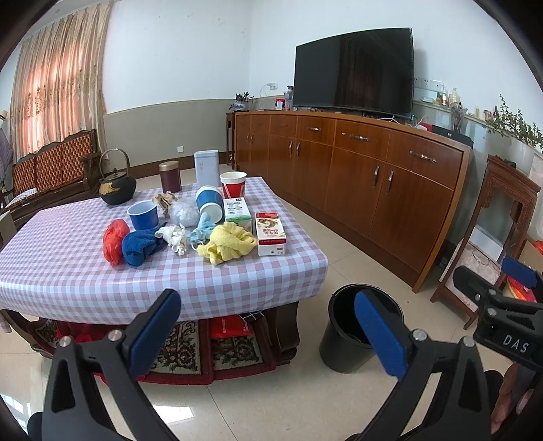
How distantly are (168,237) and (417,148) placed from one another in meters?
1.001

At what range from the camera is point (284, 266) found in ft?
1.154

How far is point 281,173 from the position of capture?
1687 mm

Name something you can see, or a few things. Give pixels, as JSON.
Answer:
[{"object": "worktop", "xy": [68, 267]}]

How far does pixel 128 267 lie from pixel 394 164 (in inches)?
42.68

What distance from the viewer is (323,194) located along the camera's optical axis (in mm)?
1330

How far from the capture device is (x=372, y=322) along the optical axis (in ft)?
0.279

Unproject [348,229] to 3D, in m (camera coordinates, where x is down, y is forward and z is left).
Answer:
(-0.011, 1.217, -0.510)

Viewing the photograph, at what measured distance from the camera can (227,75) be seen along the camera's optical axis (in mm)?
2239

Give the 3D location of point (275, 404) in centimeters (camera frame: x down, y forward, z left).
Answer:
(51.7, 46.2, -2.9)

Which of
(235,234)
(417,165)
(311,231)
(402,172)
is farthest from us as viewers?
(311,231)

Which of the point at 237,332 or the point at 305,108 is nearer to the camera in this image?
the point at 237,332

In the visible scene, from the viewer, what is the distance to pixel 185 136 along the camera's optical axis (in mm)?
2422

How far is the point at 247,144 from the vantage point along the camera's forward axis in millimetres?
2087

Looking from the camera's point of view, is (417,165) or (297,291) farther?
(417,165)

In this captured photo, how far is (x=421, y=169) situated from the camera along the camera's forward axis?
70.7cm

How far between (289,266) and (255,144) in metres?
1.839

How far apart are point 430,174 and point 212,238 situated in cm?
91.5
